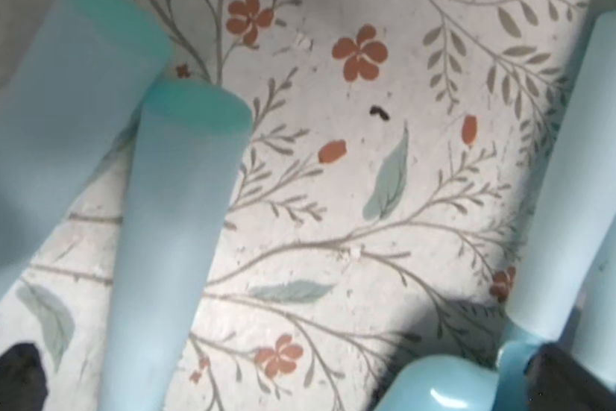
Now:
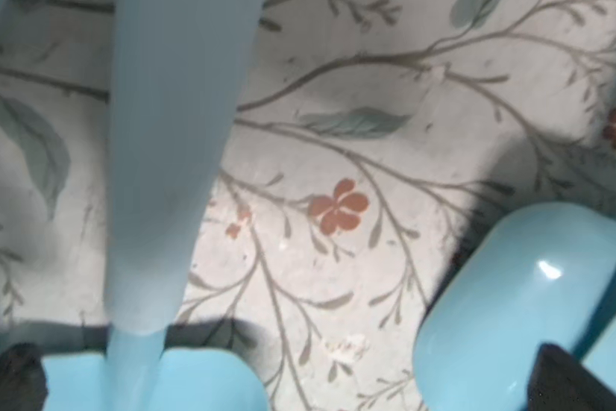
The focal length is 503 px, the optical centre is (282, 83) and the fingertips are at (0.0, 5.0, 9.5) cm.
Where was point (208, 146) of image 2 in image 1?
[176, 324]
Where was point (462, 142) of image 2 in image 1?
[376, 302]
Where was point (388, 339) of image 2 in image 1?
out of view
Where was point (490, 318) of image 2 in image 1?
out of view
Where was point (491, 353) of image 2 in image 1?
out of view
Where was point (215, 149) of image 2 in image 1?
[182, 325]
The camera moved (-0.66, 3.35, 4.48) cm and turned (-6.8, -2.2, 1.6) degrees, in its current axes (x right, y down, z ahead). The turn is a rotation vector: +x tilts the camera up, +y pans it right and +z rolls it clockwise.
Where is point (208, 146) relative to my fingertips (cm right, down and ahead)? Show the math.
Match in image 1: (176, 324)
Lens distortion: small, but non-square pixels can throw off triangulation
Depth by eye ~ 9.6 cm
Right of the camera = (x - centre x) * depth / focal length = (208 - 282) * 9.6 / 503 = -1.4 cm
Down from the camera = (y - centre y) * depth / focal length = (146 - 83) * 9.6 / 503 = 1.2 cm
Offset = (right, down, depth) - fingertips = (-1.4, 1.2, 9.6) - (0.0, 5.0, 9.5) = (-1.4, -3.8, 0.1) cm
If I closed now, would that point be between the fingertips? no
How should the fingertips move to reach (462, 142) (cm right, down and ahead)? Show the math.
Match in image 1: (376, 302)
Lens distortion: small, but non-square pixels can throw off triangulation
Depth by eye ~ 13.2 cm
Right of the camera = (x - centre x) * depth / focal length = (462 - 282) * 13.2 / 503 = 4.7 cm
Down from the camera = (y - centre y) * depth / focal length = (142 - 83) * 13.2 / 503 = 1.5 cm
Offset = (right, down, depth) - fingertips = (4.7, 1.5, 13.2) - (0.0, 5.0, 9.5) = (4.7, -3.5, 3.7) cm
If I closed now, would that point be between the fingertips? no
